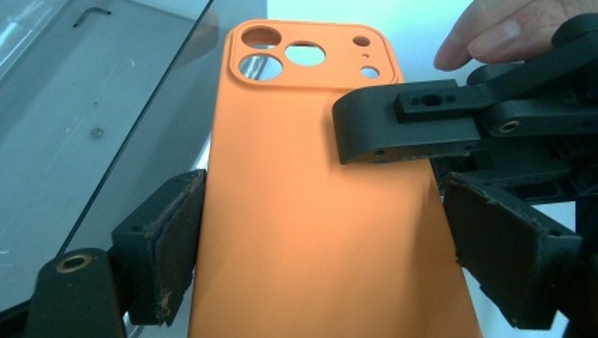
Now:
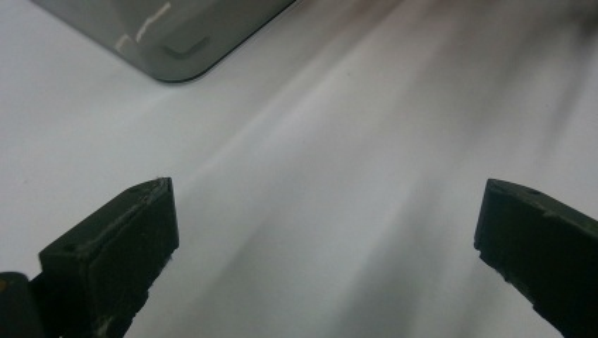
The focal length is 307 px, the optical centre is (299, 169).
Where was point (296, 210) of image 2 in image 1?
out of view
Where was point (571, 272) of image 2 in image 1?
on the gripper
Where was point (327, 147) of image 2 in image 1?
out of view
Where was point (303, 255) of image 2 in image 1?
out of view
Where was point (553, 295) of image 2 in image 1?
on the gripper
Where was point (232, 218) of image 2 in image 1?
out of view
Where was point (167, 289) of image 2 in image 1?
out of view
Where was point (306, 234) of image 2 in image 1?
out of view
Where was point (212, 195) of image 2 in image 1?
out of view
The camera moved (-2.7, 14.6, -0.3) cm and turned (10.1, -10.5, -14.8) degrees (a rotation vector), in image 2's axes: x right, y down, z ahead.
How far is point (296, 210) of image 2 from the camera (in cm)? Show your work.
Same point in image 1: out of view, so can't triangulate
Estimated depth ≈ 13.1 cm
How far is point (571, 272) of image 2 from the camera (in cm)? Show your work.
Same point in image 1: it moves with the camera, so can't triangulate
Estimated depth ≈ 6.3 cm
